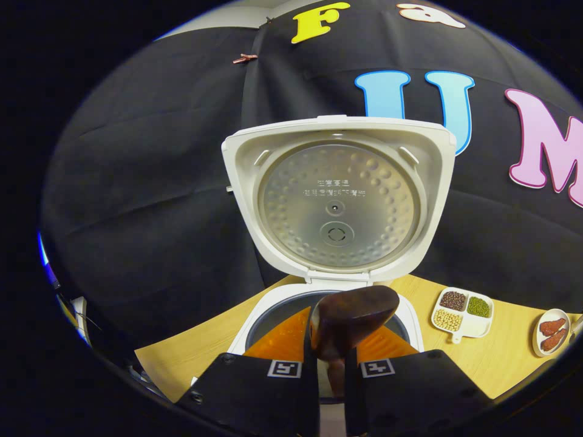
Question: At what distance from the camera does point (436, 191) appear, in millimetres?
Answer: Approx. 143 mm

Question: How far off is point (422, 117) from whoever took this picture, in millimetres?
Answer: Approx. 335 mm

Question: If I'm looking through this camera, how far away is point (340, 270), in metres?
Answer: Approx. 0.263 m

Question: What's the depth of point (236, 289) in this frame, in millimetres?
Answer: Approx. 1076 mm

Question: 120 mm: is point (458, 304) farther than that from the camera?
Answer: Yes

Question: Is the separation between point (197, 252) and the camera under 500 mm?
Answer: No

